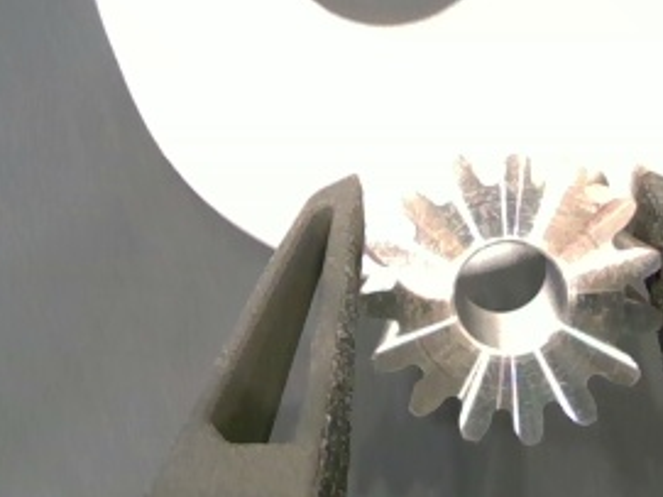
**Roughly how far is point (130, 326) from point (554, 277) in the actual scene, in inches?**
4.6

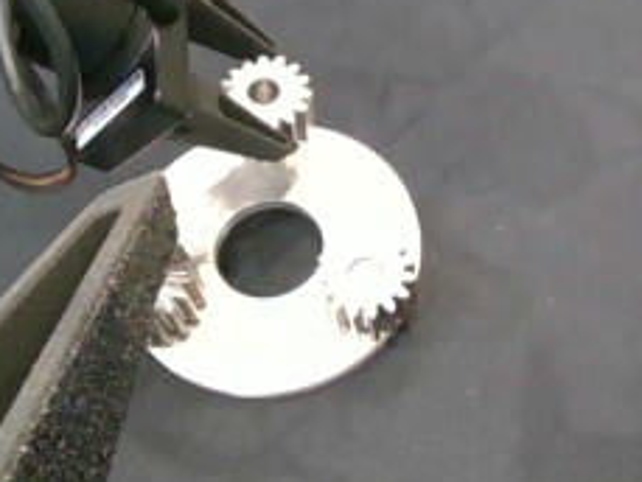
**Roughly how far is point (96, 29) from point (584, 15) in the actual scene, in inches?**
10.8

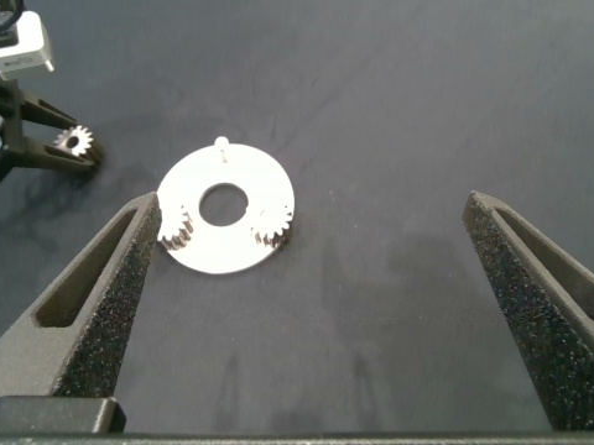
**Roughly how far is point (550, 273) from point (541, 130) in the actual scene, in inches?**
15.8

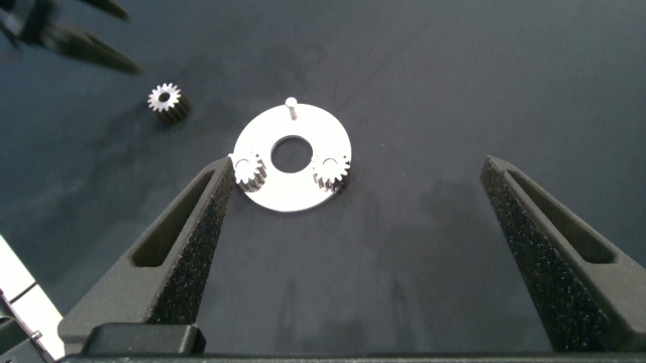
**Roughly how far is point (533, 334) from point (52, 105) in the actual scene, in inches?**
24.8

